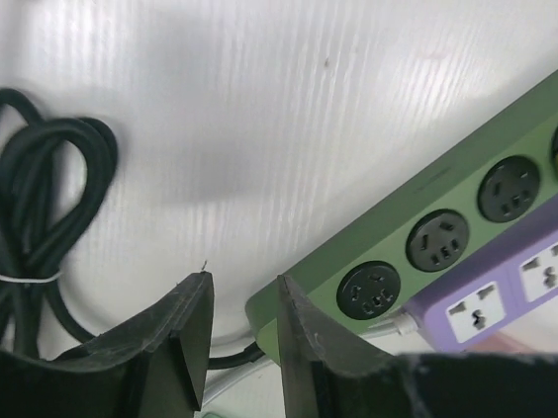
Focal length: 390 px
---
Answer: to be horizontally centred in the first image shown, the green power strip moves left.
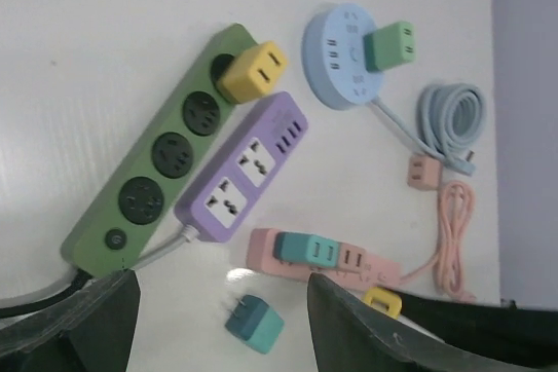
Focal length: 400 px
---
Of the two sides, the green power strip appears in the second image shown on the left.
